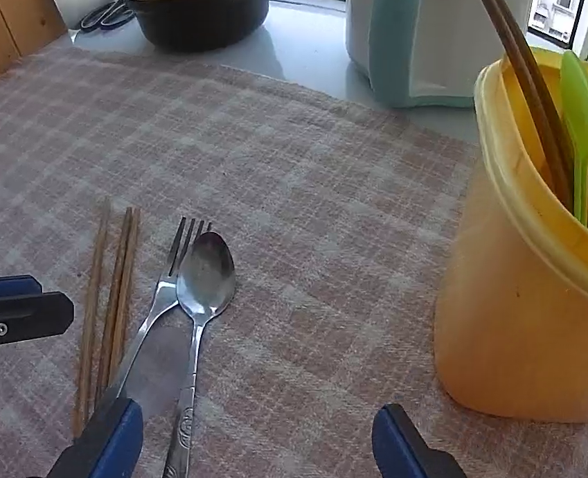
The nearer to the camera, of the yellow cup at 582,325 and the green plastic spoon at 582,117, is the yellow cup.
The nearer to the camera, of the table knife at 158,366 and the spot at pixel 192,119, is the table knife at 158,366.
The nearer to the camera, of the spot at pixel 501,49 and the spot at pixel 109,339, is the spot at pixel 109,339.
